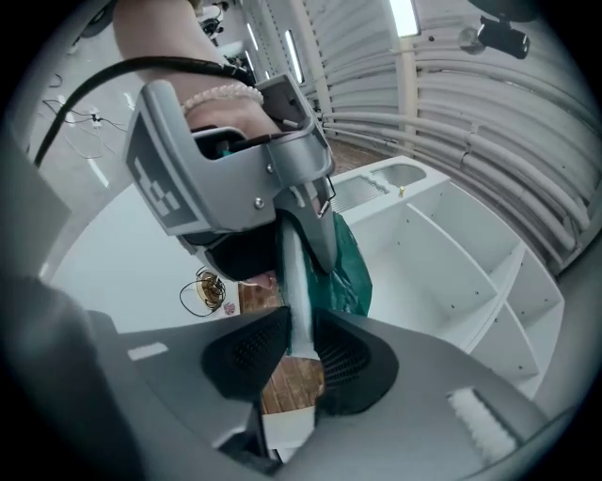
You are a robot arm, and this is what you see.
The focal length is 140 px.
Tell me the distance between the thin pale strip at pixel column 293, row 300 and point column 425, row 292. Answer in centimetres. 57.4 cm
Find the depth of the thin pale strip at pixel column 293, row 300. Answer in centimetres. 9.4 cm
I want to know how far point column 387, row 252 is from the camera. Answer in centimetres. 55.2 cm
